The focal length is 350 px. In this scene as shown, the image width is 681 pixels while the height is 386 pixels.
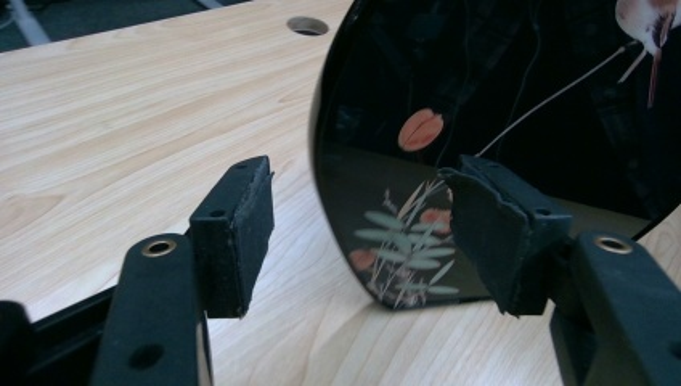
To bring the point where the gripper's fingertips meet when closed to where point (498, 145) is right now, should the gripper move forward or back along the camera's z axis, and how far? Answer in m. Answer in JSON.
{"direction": "forward", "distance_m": 0.026}

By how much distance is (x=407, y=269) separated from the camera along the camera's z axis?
0.571 feet

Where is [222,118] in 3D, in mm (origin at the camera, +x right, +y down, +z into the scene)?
(-95, -61, 281)

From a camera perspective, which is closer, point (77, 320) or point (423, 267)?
point (77, 320)

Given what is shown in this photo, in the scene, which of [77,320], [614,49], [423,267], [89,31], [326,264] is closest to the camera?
[77,320]

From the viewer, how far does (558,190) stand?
6.18 inches

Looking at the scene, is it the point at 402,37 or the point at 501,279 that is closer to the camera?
the point at 501,279

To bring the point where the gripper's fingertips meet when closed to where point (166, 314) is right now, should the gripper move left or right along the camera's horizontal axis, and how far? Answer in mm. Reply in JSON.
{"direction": "left", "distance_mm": 33}

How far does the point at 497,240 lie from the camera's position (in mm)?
86

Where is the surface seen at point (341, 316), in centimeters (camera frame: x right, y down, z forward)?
(0.1, 6.7, 19.0)

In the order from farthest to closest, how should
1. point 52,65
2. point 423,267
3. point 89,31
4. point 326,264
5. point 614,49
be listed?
point 89,31, point 52,65, point 326,264, point 423,267, point 614,49

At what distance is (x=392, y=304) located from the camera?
194 millimetres

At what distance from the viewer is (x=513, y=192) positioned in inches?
3.31

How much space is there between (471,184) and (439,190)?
0.134 feet

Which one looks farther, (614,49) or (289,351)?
(289,351)

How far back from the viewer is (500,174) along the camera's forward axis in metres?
0.094

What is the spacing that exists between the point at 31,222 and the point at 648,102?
0.313 meters

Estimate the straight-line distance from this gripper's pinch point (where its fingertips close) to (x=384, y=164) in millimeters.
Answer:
28

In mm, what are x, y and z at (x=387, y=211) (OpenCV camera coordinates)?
(20, 8, 148)

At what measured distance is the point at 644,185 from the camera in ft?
0.530

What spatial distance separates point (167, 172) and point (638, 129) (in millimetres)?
260

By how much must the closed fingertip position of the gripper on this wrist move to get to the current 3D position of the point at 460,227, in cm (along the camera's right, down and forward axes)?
(3.2, 1.5, -0.2)

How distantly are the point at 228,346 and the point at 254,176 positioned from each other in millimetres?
117

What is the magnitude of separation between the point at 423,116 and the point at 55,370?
0.381 ft

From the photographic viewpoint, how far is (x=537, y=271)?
0.254ft

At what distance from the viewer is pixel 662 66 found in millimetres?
134
